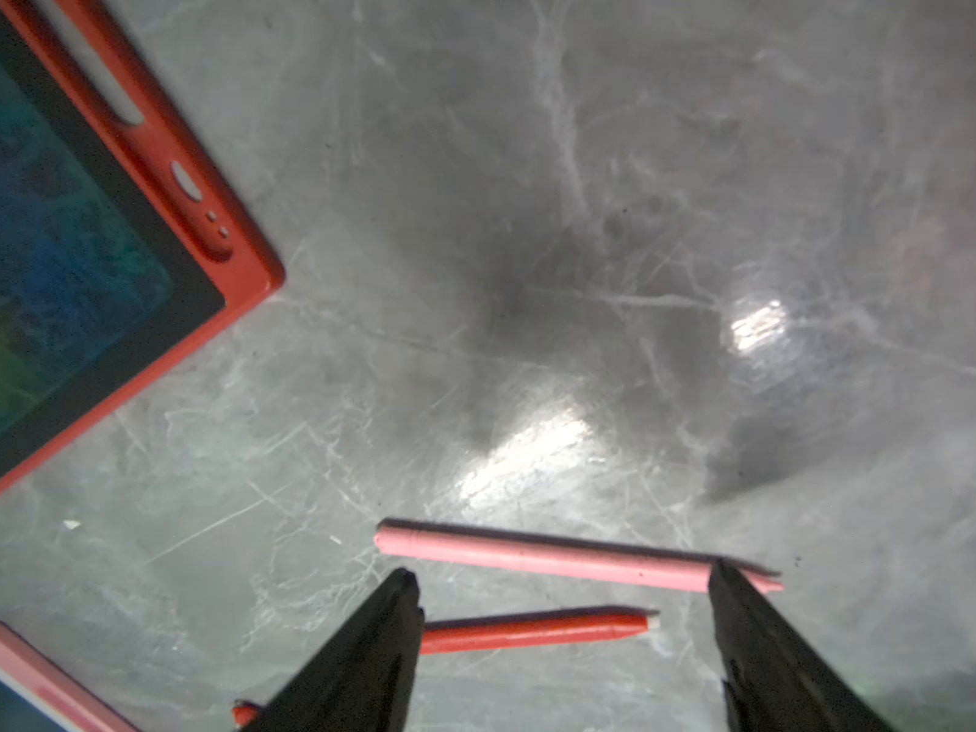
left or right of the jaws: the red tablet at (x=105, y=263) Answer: Looks like left.
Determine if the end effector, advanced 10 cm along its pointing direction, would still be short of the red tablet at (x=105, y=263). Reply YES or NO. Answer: NO
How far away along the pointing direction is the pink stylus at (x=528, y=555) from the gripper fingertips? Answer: 0.9 in ahead.
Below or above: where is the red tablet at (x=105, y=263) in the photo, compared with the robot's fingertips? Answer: In the photo, the red tablet at (x=105, y=263) is above the robot's fingertips.
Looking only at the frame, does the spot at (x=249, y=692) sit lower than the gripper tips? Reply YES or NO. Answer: YES.
